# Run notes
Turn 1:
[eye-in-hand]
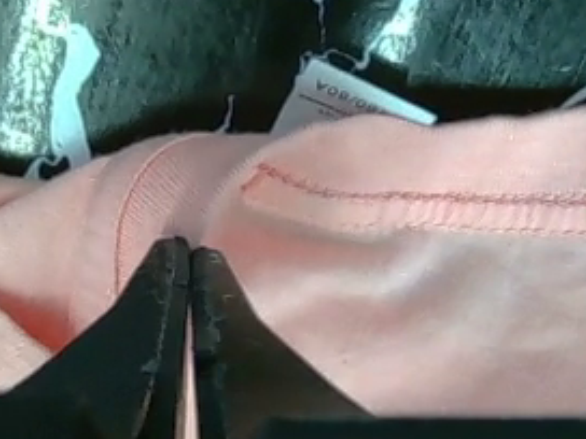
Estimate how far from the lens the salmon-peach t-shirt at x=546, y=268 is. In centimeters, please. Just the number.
16.9

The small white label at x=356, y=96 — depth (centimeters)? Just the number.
16.4

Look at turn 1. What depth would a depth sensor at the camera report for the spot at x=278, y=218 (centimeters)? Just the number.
16.5

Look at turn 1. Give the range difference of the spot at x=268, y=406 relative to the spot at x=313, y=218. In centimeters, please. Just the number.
-8.3

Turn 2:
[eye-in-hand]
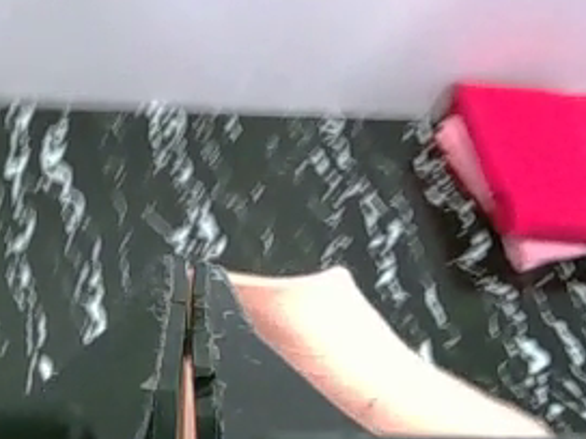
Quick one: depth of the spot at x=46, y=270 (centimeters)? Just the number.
77.5

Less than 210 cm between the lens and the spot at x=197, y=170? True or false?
True.

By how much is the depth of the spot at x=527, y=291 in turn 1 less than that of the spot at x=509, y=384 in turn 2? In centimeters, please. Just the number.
69.3

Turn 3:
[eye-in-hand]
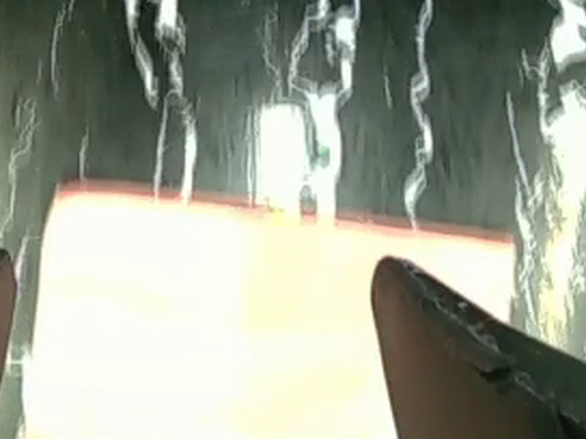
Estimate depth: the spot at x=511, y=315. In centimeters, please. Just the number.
35.2

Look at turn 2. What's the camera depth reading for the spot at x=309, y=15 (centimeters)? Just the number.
92.5

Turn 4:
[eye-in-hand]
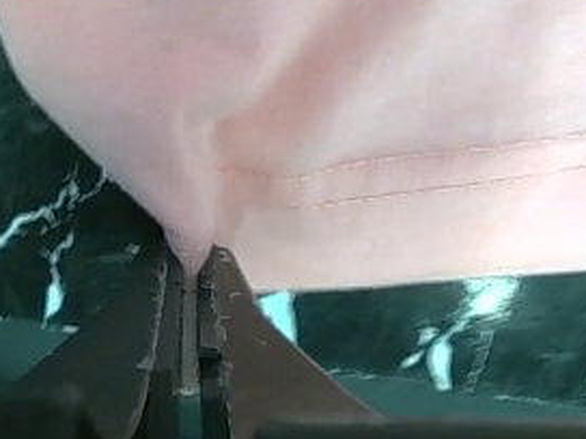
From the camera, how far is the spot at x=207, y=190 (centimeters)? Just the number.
14.9

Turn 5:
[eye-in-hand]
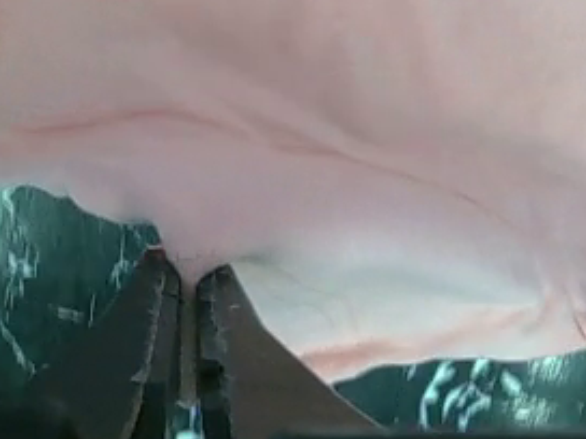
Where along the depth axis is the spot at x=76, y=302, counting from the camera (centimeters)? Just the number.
36.4

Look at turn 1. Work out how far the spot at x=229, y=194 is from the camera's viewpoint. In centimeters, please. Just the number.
15.8

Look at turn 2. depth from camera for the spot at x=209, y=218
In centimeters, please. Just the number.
88.1

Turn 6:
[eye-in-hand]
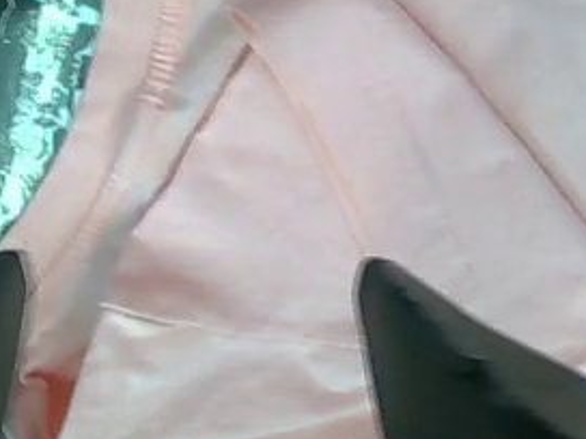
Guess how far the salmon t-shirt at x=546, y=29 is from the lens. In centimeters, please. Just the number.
26.3

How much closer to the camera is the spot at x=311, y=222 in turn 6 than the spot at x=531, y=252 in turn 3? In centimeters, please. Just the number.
5.5

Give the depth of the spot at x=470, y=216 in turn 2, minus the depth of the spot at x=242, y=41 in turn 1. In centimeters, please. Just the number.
85.5

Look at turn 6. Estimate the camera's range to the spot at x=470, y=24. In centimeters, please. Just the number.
26.1

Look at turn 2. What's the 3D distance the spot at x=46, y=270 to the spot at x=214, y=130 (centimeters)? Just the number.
28.6

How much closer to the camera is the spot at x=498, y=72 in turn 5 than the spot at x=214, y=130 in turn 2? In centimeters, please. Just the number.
63.5

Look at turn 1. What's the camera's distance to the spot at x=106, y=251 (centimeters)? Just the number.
15.8

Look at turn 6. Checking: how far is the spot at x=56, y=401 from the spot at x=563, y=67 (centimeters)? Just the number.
20.8

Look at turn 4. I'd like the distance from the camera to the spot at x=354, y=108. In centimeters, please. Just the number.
14.8

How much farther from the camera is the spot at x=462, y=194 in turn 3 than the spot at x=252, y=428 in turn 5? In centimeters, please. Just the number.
25.5

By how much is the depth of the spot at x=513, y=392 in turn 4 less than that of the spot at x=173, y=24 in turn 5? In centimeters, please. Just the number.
13.8

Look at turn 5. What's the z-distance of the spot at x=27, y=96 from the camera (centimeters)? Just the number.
32.5

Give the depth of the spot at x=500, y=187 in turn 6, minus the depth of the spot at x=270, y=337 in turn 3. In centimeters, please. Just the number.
-4.8

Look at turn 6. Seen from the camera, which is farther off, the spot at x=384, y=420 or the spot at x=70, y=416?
spot at x=70, y=416

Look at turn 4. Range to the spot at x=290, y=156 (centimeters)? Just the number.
15.1

